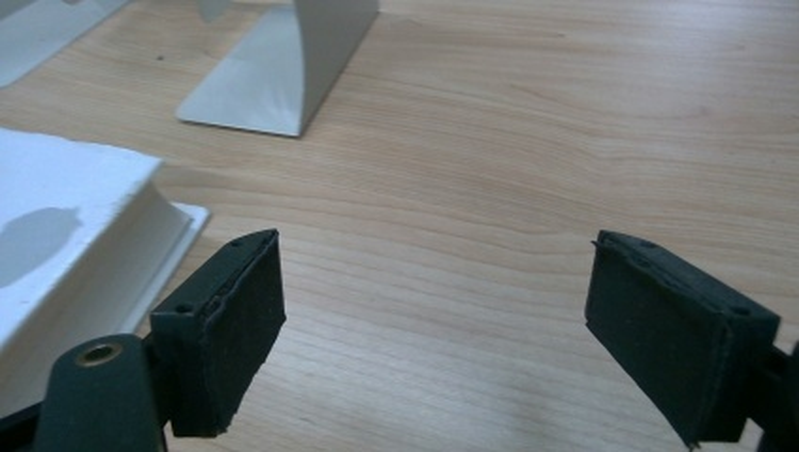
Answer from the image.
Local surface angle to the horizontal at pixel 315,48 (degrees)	89°
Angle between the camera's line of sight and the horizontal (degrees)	55°
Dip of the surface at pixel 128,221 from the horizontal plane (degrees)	67°
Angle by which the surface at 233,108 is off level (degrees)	1°
